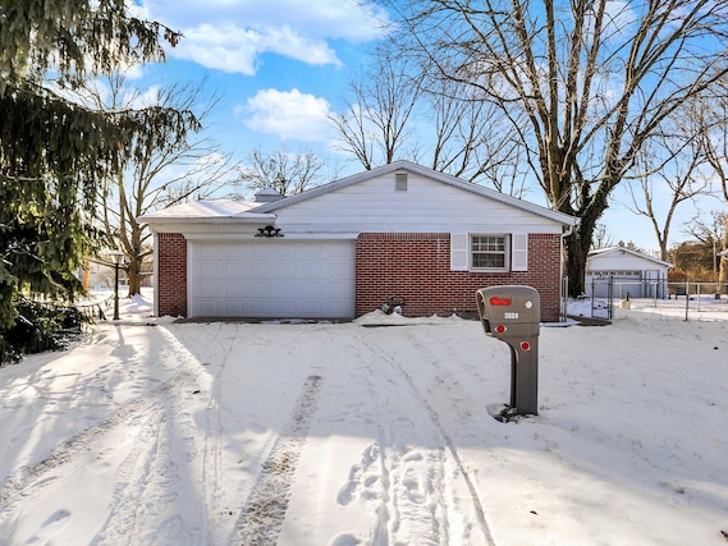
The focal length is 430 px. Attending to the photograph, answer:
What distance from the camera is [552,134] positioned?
16.0m

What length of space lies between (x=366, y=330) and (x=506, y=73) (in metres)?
11.1

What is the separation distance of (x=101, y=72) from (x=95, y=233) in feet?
8.16

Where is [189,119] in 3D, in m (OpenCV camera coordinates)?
(-2.76, -2.43, 6.69)

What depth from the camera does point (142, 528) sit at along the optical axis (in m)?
2.17

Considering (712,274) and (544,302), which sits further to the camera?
(712,274)

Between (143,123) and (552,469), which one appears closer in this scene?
(552,469)

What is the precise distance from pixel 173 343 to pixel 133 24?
16.4 ft

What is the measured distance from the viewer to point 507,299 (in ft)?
12.2

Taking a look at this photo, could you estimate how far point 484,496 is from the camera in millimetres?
2552

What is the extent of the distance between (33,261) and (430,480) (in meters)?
5.67

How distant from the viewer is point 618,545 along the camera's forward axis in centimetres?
211

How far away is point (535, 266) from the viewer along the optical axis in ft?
35.4

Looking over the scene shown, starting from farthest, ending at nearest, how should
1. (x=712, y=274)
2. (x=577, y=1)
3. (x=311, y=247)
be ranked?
(x=712, y=274) > (x=577, y=1) > (x=311, y=247)

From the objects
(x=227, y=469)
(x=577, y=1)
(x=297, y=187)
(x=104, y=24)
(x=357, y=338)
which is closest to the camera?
(x=227, y=469)

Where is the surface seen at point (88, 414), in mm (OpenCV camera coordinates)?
(-2493, 1286, 3808)

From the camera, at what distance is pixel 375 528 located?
7.28ft

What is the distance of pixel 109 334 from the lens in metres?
8.04

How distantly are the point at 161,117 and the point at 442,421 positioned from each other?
5.90 metres

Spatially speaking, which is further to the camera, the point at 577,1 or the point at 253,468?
the point at 577,1

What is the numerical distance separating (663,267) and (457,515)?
35618 millimetres

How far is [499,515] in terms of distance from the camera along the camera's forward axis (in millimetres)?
2349

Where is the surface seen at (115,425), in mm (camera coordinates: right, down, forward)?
(-2116, 1297, 3586)
